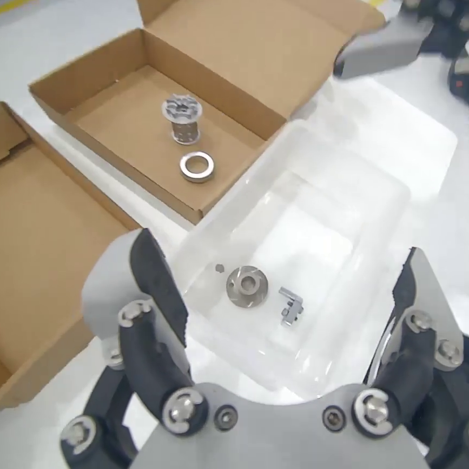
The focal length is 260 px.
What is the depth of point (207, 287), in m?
0.345
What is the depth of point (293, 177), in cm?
43.8
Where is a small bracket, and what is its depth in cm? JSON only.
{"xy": [291, 308], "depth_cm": 34.8}
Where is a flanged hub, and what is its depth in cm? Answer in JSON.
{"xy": [246, 286], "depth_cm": 34.5}
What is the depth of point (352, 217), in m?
0.431
